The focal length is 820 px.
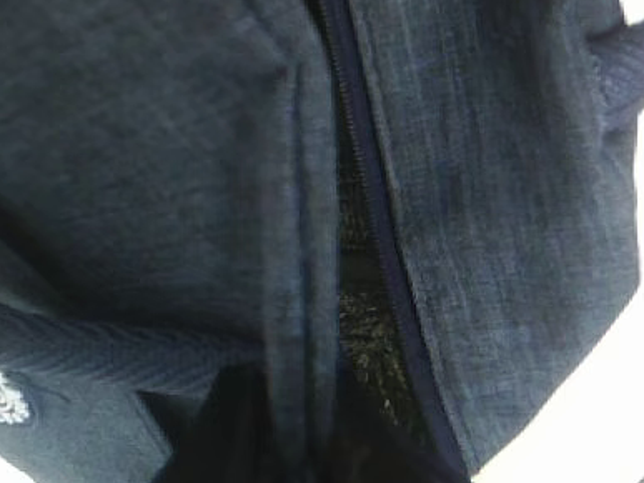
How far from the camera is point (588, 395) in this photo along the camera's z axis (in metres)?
0.404

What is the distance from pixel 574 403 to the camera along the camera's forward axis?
400 millimetres

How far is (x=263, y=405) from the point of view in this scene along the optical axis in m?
0.105

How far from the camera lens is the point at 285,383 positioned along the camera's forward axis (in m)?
0.096

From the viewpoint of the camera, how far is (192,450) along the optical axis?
9.4 cm

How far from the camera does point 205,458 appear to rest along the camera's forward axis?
9.1 cm
